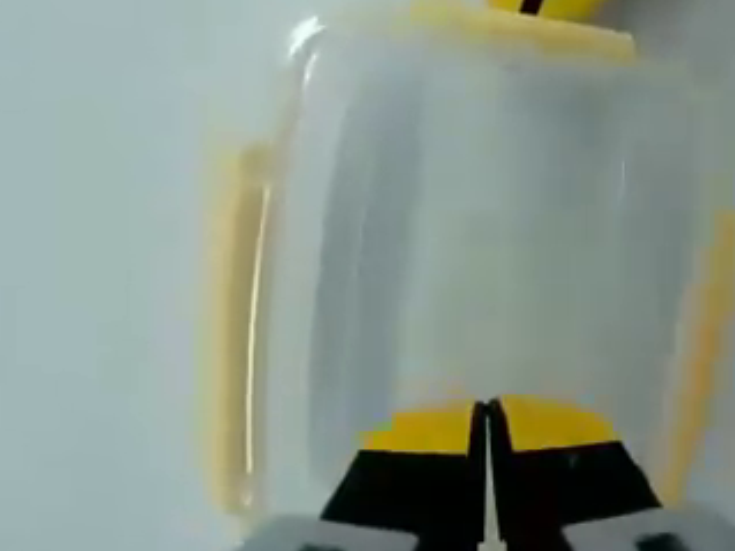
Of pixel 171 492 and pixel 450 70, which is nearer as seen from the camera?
pixel 450 70

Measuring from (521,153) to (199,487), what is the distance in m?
0.233

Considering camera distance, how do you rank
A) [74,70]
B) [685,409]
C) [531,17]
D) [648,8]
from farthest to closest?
[74,70] → [685,409] → [648,8] → [531,17]

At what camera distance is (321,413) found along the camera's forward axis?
21.6 cm

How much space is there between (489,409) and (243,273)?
0.442ft

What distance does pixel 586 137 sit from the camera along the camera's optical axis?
0.596ft

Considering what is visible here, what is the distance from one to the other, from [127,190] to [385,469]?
7.66 inches

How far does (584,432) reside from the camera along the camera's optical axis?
8.5 cm

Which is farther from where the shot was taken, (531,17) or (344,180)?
(344,180)

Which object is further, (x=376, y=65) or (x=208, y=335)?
(x=208, y=335)

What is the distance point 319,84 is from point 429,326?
0.112 meters

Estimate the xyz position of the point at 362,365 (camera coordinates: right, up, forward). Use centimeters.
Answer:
(-0.3, -3.9, 20.9)

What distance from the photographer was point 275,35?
196 millimetres

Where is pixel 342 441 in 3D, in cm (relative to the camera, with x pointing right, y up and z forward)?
(-1.4, -7.7, 21.6)

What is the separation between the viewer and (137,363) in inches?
9.02

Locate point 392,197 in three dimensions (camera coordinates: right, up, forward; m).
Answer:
(0.010, 0.032, 0.197)

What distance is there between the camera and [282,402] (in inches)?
8.59

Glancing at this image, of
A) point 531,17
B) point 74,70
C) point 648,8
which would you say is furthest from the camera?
point 74,70

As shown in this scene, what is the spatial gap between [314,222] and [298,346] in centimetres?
5.5

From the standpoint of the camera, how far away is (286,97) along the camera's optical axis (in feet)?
0.652

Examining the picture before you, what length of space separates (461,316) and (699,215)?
116 millimetres

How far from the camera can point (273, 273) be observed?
21.0 centimetres

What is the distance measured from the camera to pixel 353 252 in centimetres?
20.3
